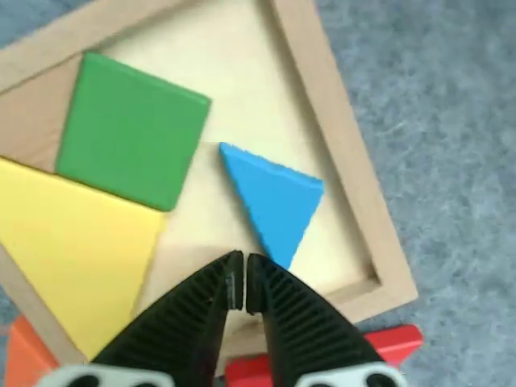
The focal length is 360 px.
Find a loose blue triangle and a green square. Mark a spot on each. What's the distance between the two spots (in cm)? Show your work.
Loose blue triangle: at (274, 201), depth ≈ 10.8 cm
Green square: at (133, 133), depth ≈ 10.1 cm
Difference across the image ≈ 4.4 cm
Depth difference = 10.8 - 10.1 = 0.7 cm
Straight-line distance = √(difference across the image² + depth difference²) = √(4.4² + 0.7²) = 4.5 cm
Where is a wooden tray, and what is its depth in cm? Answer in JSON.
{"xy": [347, 160], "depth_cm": 10.7}
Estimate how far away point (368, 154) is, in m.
0.114
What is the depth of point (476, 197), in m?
0.118
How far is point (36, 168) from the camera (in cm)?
10.5
